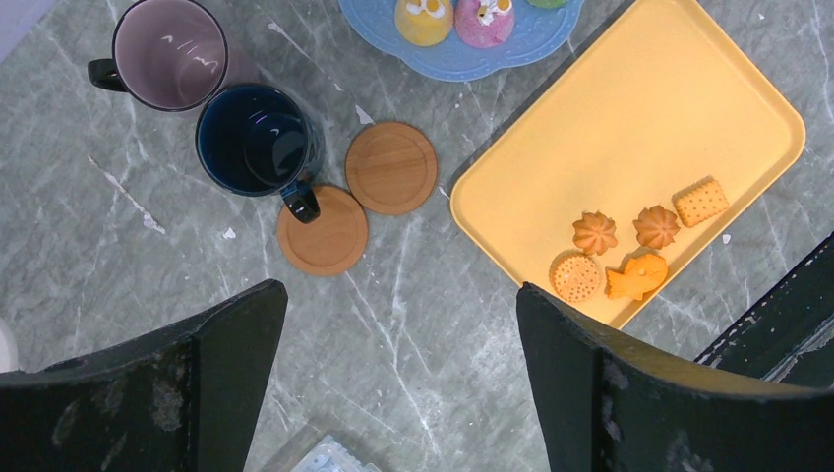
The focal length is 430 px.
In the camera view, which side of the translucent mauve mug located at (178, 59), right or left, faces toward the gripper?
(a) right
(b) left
(a)
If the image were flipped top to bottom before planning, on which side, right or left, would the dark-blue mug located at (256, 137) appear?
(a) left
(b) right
(a)
